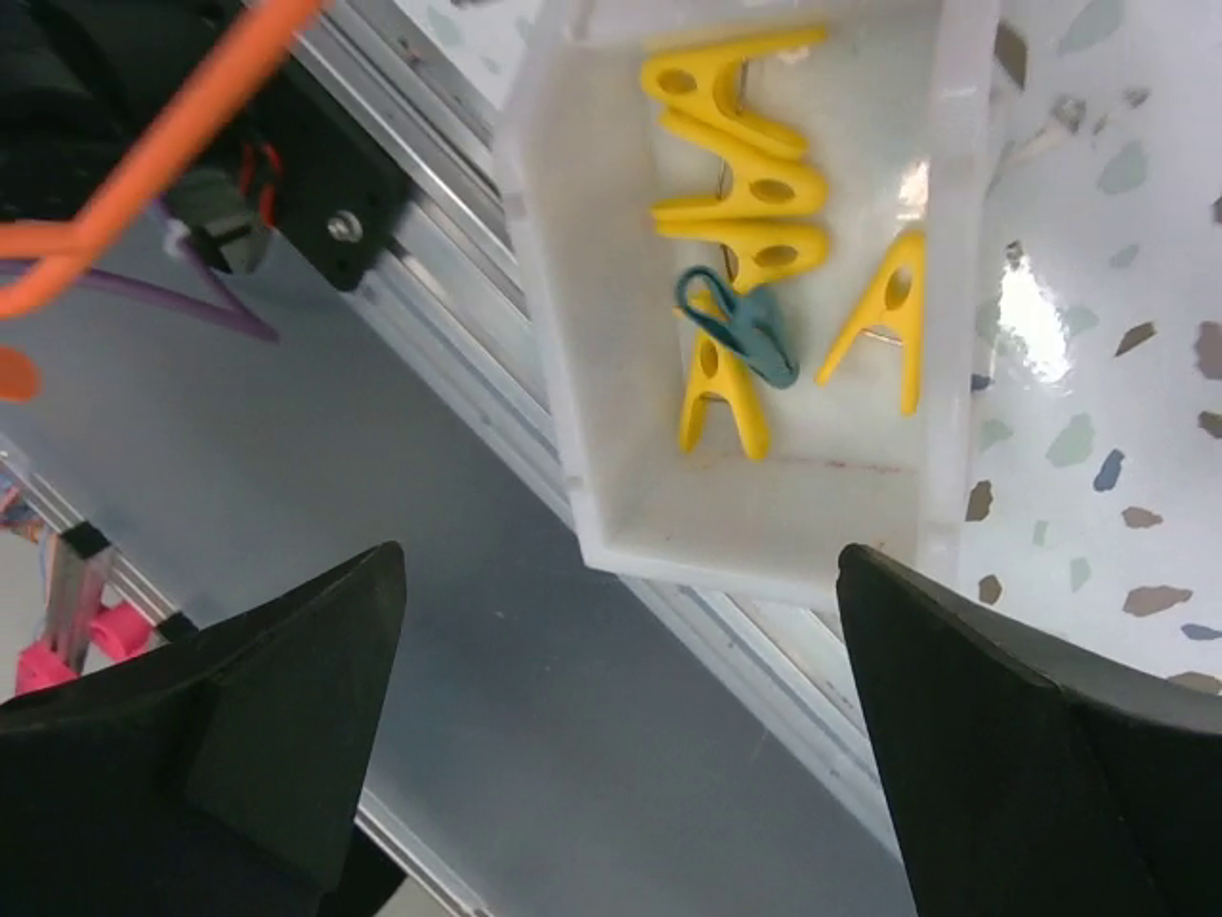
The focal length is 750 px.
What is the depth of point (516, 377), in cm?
33.8
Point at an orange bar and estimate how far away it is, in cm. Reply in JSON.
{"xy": [252, 48], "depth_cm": 12.2}
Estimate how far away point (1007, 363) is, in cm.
24.2
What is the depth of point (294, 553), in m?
0.50
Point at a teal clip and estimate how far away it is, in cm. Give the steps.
Location: (753, 329)
Edge pixels: (724, 345), (769, 291)
Apparent span = √((769 − 724)² + (345 − 291)²) = 70 px
True span ≈ 2.4 cm
Distance = focal length × true span ÷ apparent span = 750 × 2.4 ÷ 70 = 25.7 cm
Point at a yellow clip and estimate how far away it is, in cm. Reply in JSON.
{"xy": [892, 300], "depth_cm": 23.4}
